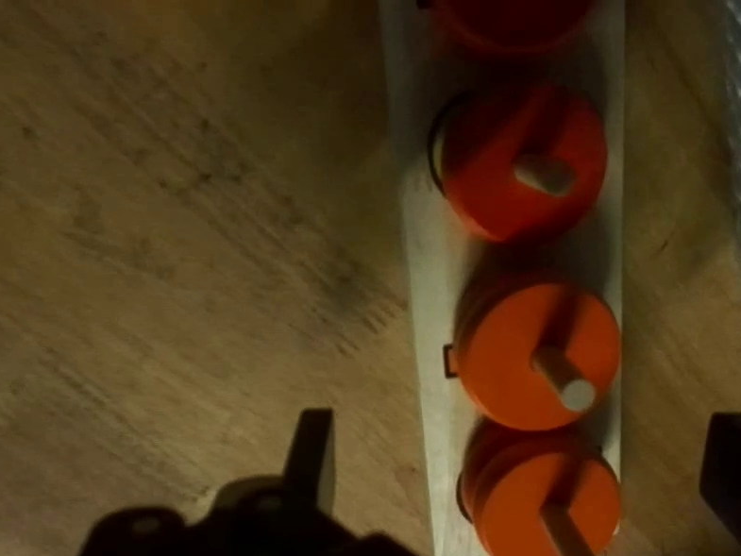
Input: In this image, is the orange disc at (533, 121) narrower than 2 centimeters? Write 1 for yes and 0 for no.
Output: 0
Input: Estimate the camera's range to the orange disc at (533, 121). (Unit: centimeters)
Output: 14.4
